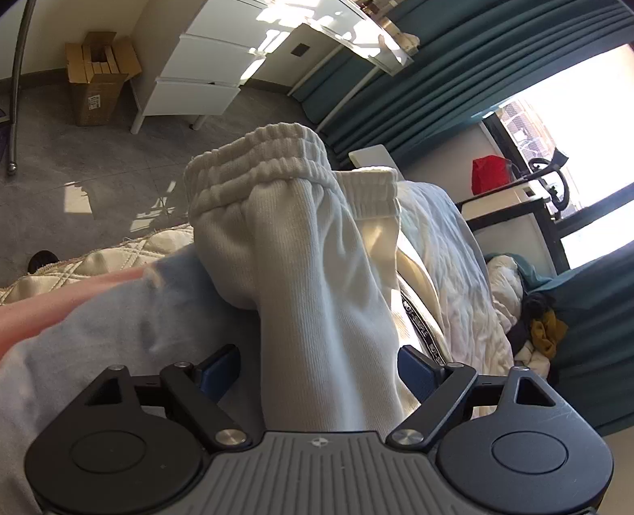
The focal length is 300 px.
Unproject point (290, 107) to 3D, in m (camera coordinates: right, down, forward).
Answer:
(-0.172, -0.985, 1.797)

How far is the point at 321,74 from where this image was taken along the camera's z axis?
5.509 feet

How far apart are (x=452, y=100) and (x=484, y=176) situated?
47.6 cm

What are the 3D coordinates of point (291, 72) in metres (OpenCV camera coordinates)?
(-0.161, -1.167, 1.631)

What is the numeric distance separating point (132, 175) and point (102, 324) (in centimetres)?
95.3

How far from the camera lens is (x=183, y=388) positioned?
7.6 cm

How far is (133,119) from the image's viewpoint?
36.29 inches

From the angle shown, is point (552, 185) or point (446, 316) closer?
point (446, 316)

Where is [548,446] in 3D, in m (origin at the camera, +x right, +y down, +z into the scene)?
(0.055, 0.043, 0.044)

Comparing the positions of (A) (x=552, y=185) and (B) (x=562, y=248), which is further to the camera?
(B) (x=562, y=248)

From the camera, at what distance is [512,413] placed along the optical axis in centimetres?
5.9

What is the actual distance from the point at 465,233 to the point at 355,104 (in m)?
1.388

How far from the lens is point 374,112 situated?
5.397 ft

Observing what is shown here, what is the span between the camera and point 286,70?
1599 millimetres

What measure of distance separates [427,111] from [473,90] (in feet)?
0.984

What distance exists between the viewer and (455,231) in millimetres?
582

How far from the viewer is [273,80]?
1.632 meters

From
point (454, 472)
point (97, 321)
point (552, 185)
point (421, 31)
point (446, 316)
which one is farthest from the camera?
point (421, 31)

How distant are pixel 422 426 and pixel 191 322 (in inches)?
4.93

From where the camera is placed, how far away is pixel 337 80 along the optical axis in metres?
1.662

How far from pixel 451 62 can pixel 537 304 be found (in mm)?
1368

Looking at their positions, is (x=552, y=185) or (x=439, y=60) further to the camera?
(x=439, y=60)

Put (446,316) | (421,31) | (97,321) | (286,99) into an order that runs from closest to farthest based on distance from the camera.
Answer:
1. (97,321)
2. (446,316)
3. (421,31)
4. (286,99)
